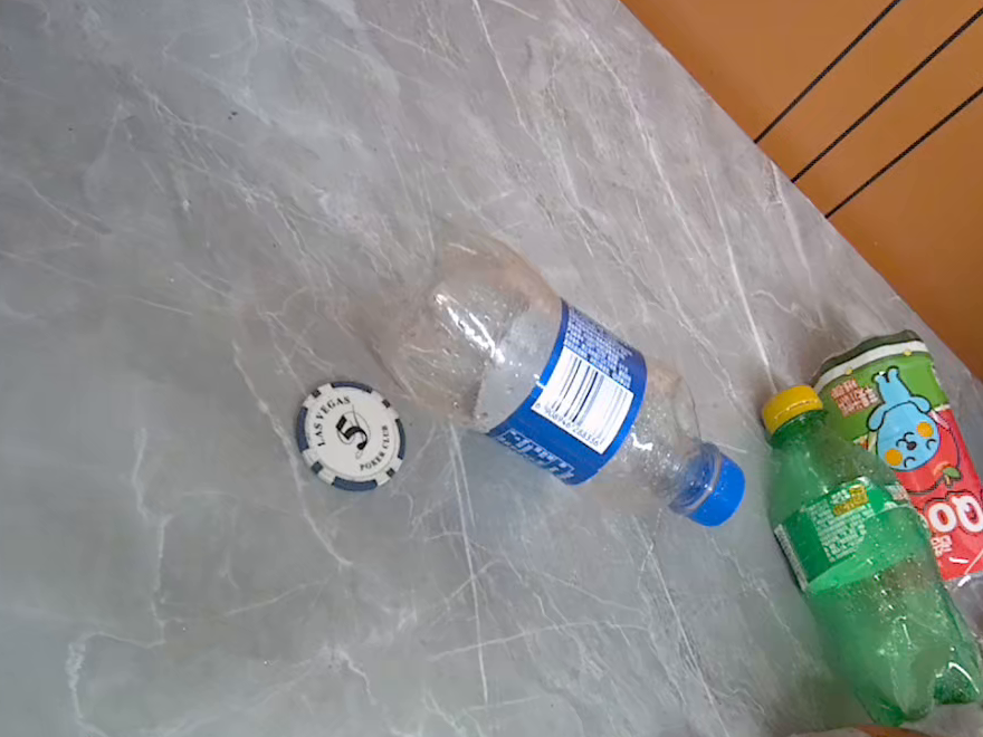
**Question:** Would the yellow cap located at (x=795, y=399) mostly fit inside a crop of the image's right half?
**Answer:** Yes.

**Question:** If the camera focused exactly on the yellow cap located at (x=795, y=399), would the blue-labelled bottle located at (x=490, y=353) be blurred because it lies in front of the focus or behind the focus?
**Answer:** In front of the focus.

**Question:** Using pixel coordinates with the origin at the top-left corner, does the blue-labelled bottle located at (x=490, y=353) have a smaller x value than the yellow cap located at (x=795, y=399)?
**Answer:** Yes.

**Question:** Would the lens need a shorter focus distance for the blue-labelled bottle located at (x=490, y=353) than for the yellow cap located at (x=795, y=399)?
**Answer:** Yes.

